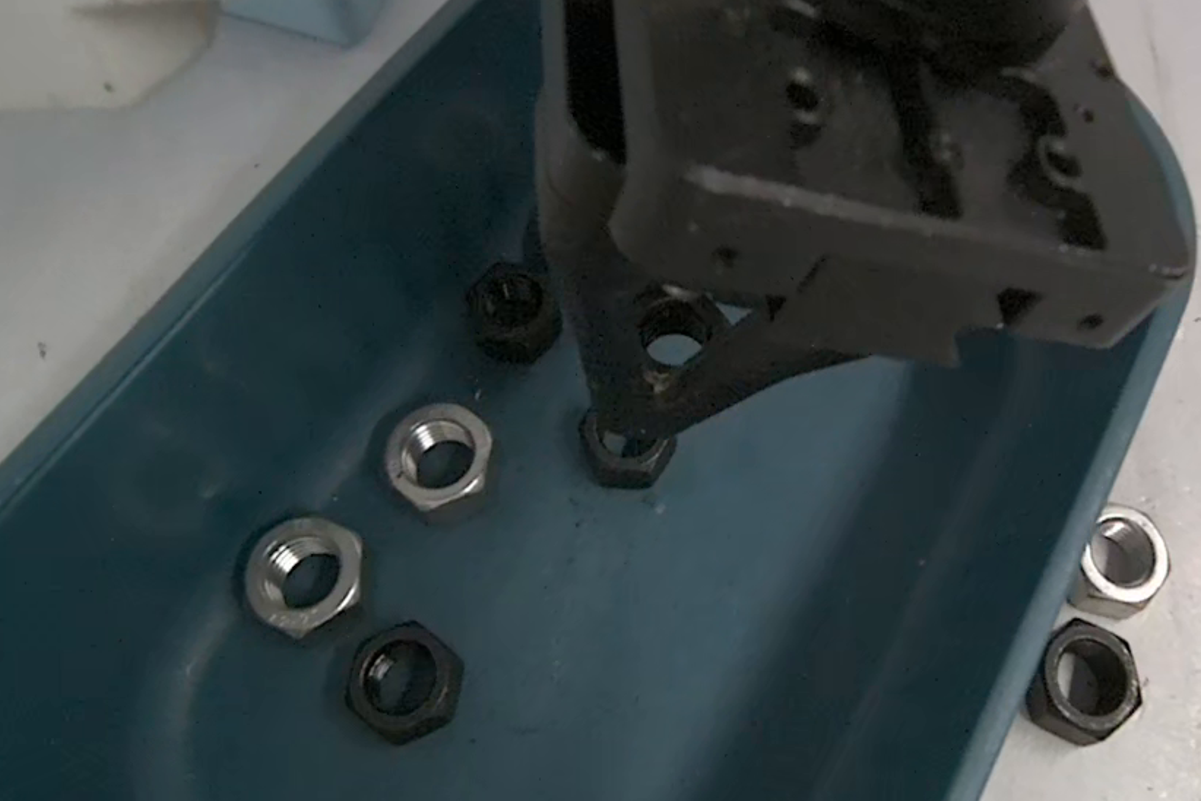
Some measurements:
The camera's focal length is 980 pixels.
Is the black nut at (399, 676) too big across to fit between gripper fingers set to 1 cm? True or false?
true

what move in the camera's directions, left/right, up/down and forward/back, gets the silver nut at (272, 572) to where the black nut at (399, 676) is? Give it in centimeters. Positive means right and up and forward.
[2.8, -2.1, -0.1]

